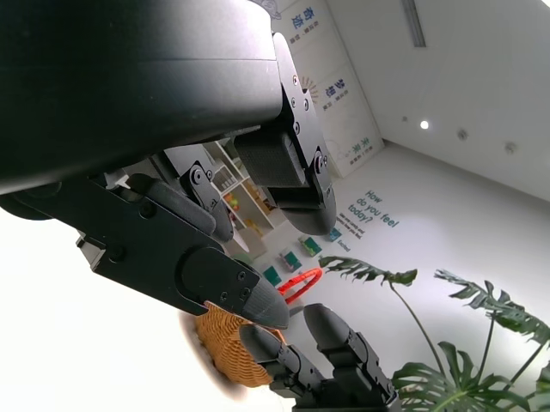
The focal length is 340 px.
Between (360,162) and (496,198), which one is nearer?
(496,198)

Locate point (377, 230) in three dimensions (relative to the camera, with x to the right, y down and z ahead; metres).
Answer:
(0.995, 0.250, 3.467)

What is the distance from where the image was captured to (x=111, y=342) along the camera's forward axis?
33.8 cm

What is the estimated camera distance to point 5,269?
0.282m

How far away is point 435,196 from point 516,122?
3.430ft

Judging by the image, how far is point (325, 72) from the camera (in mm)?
3724

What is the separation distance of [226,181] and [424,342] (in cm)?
252.8

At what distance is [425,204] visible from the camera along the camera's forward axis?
338.1 centimetres

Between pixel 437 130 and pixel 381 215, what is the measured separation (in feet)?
3.320

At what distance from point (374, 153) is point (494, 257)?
2.030 metres

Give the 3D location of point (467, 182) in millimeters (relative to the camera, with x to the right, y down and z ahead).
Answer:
(1828, -231, 3304)

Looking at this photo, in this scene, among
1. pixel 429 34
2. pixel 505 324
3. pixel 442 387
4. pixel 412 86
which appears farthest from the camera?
pixel 412 86

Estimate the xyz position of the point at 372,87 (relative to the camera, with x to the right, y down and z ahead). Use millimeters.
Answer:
(1024, -1318, 3752)

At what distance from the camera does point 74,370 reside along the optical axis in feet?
0.893

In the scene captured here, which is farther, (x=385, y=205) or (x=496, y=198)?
(x=385, y=205)

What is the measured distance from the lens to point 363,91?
396.8cm

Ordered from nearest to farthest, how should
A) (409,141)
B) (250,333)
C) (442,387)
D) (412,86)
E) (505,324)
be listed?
(250,333), (442,387), (505,324), (412,86), (409,141)

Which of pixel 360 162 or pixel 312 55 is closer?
pixel 312 55

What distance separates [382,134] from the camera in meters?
4.260

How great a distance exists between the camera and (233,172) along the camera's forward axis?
12.638ft

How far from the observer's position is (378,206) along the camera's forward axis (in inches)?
144.78

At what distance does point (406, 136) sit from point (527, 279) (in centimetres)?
196.3

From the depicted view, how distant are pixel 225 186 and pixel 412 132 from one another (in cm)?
215.4
